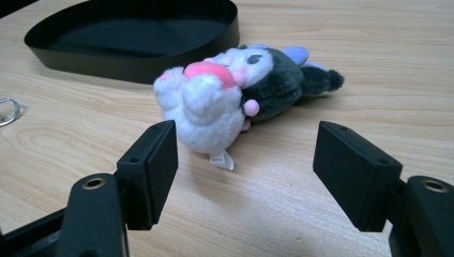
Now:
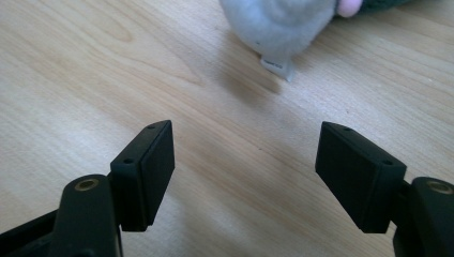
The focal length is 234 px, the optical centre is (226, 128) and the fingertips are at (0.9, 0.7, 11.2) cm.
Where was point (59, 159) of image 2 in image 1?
out of view
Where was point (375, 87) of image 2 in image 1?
[307, 161]
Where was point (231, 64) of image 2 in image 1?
[189, 170]
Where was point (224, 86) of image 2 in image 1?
[184, 187]
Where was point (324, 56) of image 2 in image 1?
[261, 148]
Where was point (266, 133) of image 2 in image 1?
[223, 218]
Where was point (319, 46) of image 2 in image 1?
[254, 142]
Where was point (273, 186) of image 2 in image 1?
out of view
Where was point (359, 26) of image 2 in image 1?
[280, 124]
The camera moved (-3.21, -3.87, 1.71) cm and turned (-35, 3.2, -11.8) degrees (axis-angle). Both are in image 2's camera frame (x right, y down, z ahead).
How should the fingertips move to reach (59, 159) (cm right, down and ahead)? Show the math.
In image 1: out of view, so can't triangulate
Estimated depth ≈ 12.2 cm
Right of the camera = (x − centre x) × depth ÷ focal length = (59 − 226) × 12.2 ÷ 234 = -8.7 cm
Down from the camera = (y − centre y) × depth ÷ focal length = (159 − 128) × 12.2 ÷ 234 = 1.6 cm
Offset = (right, down, depth) − fingertips = (-8.7, 1.6, 12.2) − (0.9, 0.7, 11.2) = (-9.6, 0.9, 1.0) cm
If I closed now, would that point be between the fingertips? no
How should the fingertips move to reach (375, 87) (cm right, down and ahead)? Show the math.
In image 1: (307, 161)
Lens distortion: small
Corrected for the turn = (307, 161) rotated by (35, -3.2, 11.8) degrees = (305, 28)
Parallax in x = 305 − 375 = -70 px
Pixels from centre = 305 − 226 = 79 px
Depth = (focal length × move right − pixels from centre × move ahead) ÷ parallax = (234 × (-3.21) − 79 × 1.71) ÷ (-70) = (-751.14 − 135.09) ÷ (-70) = -886.23 ÷ (-70) = 12.7 cm
Right of the camera = (x − centre x) × depth ÷ focal length = (375 − 226) × 12.7 ÷ 234 = 8.1 cm
Down from the camera = (y − centre y) × depth ÷ focal length = (87 − 128) × 12.7 ÷ 234 = -2.2 cm
Offset = (right, down, depth) − fingertips = (8.1, -2.2, 12.7) − (0.9, 0.7, 11.2) = (7.2, -2.9, 1.5) cm
If I closed now, would that point be between the fingertips? no
